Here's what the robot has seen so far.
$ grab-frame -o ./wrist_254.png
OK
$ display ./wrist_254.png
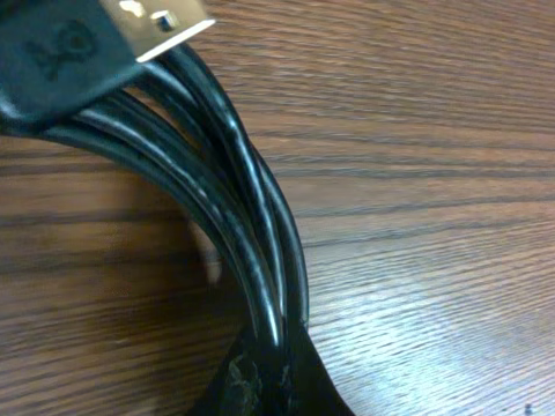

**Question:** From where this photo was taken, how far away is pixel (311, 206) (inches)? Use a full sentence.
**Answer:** In camera coordinates, pixel (311, 206) has a depth of 4 inches.

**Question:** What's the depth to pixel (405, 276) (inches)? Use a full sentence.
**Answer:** The camera's distance to pixel (405, 276) comes out to 5 inches.

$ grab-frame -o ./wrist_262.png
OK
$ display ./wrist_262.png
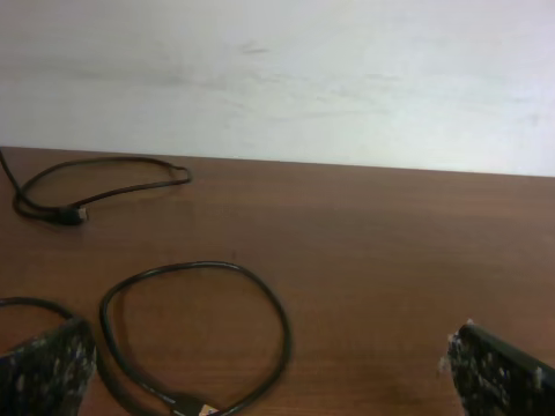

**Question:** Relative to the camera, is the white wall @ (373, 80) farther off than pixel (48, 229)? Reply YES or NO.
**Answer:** YES

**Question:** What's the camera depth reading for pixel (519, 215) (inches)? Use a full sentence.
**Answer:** Along the camera's viewing axis, pixel (519, 215) is 20 inches out.

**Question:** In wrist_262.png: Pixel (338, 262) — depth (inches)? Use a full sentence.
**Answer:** By my estimate, pixel (338, 262) is 16 inches from the camera.

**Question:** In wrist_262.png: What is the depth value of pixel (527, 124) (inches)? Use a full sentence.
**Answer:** The camera sees pixel (527, 124) at a depth of 23 inches.

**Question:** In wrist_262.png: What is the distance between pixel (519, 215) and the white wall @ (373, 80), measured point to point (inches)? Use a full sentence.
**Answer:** The actual distance between pixel (519, 215) and the white wall @ (373, 80) is close to 11 inches.

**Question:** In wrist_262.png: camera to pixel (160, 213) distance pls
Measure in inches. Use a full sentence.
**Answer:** From the lens, pixel (160, 213) is about 18 inches away.

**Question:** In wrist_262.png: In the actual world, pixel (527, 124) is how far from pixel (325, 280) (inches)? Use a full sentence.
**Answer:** The straight-line distance between pixel (527, 124) and pixel (325, 280) is 18 inches.

